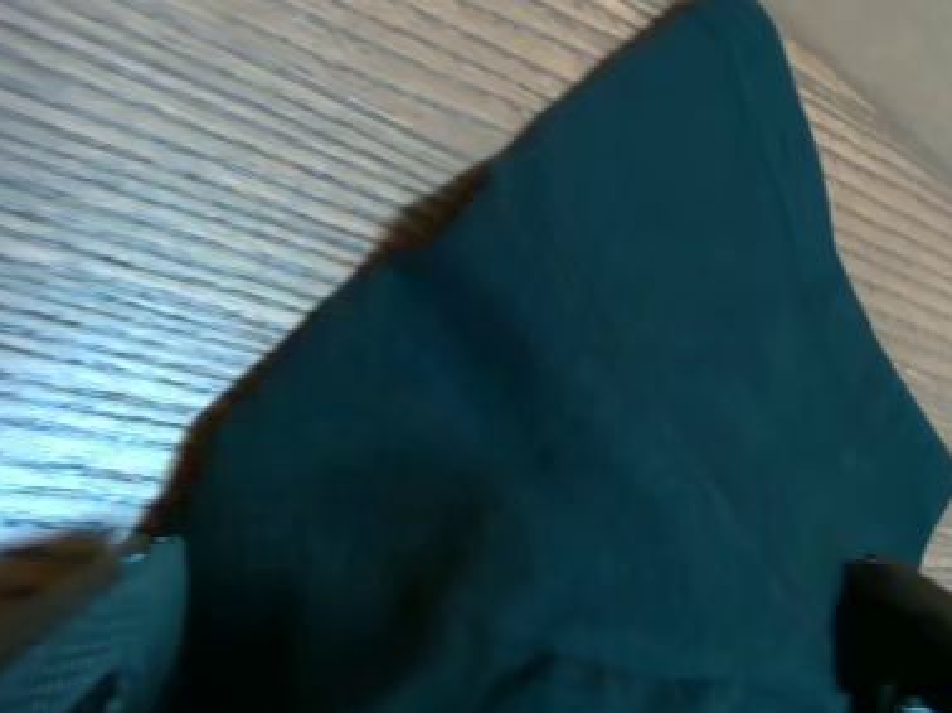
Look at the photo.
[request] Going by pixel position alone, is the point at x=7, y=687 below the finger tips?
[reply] yes
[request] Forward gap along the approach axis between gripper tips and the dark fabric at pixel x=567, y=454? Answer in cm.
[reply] 4.9
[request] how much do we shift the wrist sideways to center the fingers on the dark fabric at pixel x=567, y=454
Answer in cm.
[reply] 1.0 to the right
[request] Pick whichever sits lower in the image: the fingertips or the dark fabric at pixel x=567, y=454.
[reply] the fingertips
